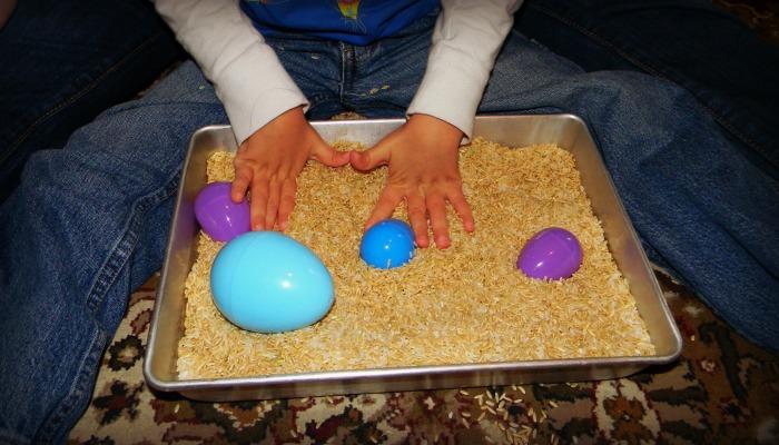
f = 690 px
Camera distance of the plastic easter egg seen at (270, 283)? I'd estimate 50.6 centimetres.
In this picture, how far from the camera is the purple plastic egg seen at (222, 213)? Maybe 58.4 centimetres.
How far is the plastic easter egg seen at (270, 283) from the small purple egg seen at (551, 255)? That's roughly 22.7 centimetres.
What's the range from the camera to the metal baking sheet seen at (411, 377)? About 50.2 centimetres.
